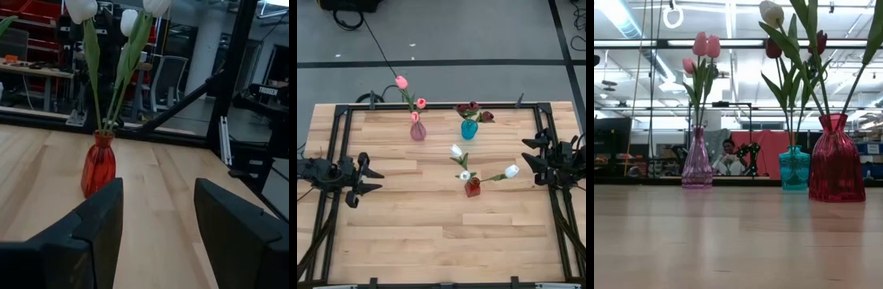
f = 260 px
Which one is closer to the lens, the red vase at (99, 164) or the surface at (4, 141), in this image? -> red vase at (99, 164)
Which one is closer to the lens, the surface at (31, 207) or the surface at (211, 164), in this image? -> surface at (31, 207)
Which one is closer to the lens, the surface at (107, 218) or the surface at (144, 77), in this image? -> surface at (107, 218)
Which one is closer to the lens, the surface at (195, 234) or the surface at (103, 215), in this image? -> surface at (103, 215)
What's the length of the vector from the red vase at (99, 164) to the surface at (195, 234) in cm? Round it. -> 19
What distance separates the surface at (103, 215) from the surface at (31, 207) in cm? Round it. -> 36
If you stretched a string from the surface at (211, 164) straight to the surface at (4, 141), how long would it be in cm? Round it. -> 51
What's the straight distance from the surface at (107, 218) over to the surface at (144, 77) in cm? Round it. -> 319
